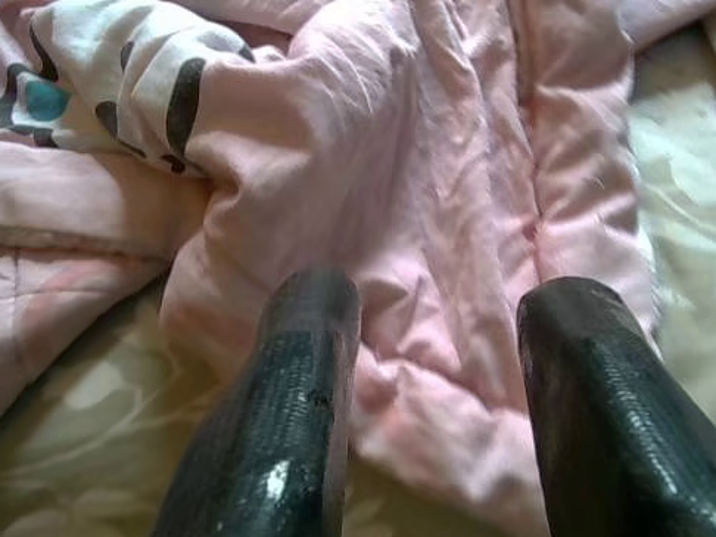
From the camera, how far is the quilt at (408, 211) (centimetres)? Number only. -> 26.2
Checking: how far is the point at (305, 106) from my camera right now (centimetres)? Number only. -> 20.6
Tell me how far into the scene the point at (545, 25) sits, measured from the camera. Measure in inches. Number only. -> 10.9
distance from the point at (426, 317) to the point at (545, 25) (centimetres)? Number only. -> 15.1
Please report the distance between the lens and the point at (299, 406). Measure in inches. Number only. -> 2.4
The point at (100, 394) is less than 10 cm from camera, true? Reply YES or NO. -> NO
